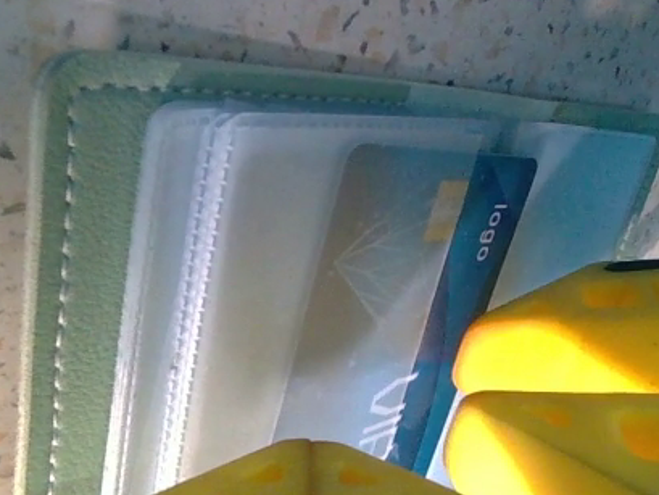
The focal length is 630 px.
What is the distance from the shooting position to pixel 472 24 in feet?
0.354

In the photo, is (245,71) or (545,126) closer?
(245,71)

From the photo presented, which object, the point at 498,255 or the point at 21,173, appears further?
the point at 498,255

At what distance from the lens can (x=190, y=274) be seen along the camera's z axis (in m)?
0.079

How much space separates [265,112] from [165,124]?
1.3cm

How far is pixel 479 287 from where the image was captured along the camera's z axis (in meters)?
0.125

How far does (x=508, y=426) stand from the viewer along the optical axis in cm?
9.2

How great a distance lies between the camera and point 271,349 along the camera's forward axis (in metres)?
0.093

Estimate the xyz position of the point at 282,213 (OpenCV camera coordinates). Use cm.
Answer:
(-0.6, -0.5, 8.5)

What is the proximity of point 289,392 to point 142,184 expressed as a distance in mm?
44

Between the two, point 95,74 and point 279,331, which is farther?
point 279,331

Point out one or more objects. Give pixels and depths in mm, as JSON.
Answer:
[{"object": "blue card", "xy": [472, 263], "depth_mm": 120}, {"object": "card holder", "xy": [52, 311], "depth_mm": 74}]

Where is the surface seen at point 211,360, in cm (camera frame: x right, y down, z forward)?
(-1.6, 1.6, 8.7)

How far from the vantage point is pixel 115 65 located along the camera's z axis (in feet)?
0.220

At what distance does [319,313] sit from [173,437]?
0.092 ft

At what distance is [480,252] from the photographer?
0.395 ft

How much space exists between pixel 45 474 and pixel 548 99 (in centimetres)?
11.5

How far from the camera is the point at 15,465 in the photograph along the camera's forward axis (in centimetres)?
8.3
